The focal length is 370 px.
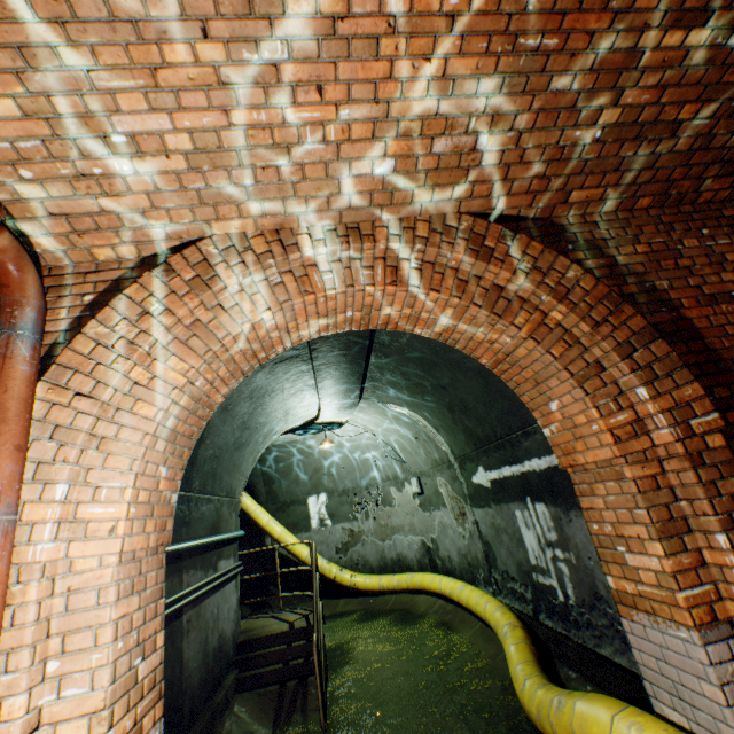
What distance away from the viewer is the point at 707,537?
227cm

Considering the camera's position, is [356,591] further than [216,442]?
Yes

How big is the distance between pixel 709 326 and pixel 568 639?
13.3ft

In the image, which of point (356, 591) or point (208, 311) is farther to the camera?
point (356, 591)

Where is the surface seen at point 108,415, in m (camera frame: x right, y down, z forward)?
(-1.62, 0.30, 2.29)

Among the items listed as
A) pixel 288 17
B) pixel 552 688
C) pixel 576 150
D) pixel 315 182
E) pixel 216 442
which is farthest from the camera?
pixel 216 442

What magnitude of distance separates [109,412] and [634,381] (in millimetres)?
3455

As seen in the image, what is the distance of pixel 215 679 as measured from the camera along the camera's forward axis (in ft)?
16.3

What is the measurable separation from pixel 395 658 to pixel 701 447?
672 cm

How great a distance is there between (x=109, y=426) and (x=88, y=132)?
1682 millimetres

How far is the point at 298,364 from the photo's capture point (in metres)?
5.49

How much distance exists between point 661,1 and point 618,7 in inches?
9.6

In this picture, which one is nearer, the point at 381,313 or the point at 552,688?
the point at 381,313

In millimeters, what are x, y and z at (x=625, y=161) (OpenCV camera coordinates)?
(1990, -1584, 2824)

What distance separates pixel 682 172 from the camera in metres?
3.01

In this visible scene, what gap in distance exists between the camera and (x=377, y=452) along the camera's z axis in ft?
34.2

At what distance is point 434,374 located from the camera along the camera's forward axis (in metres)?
5.74

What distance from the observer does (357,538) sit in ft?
35.6

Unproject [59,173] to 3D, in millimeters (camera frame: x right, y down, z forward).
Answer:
(-1819, -1142, 2168)

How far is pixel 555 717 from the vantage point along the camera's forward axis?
3.04 metres

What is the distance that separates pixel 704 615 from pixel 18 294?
4.46 meters

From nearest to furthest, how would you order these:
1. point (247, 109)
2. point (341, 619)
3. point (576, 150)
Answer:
1. point (247, 109)
2. point (576, 150)
3. point (341, 619)

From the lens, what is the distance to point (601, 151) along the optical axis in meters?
2.72
